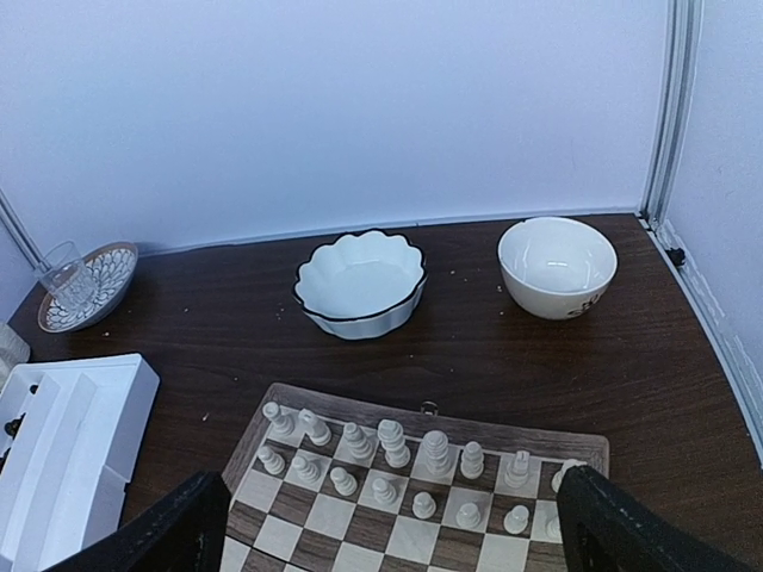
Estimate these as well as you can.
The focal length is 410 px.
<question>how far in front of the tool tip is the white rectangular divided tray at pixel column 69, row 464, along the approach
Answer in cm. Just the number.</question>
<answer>14.6</answer>
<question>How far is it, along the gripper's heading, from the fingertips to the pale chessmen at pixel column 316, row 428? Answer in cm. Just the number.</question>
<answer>15.2</answer>
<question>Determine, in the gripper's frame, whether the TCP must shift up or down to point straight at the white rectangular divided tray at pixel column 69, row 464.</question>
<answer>down</answer>
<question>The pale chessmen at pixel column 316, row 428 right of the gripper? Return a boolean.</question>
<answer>False</answer>
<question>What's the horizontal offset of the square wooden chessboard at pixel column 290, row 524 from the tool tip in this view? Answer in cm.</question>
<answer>left 7.2</answer>
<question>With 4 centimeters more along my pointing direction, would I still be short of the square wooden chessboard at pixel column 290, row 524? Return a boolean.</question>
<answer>True</answer>
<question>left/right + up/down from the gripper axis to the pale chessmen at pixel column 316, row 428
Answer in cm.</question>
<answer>left 5.4, down 12.3</answer>
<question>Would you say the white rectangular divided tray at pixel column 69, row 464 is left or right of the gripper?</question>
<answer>left</answer>
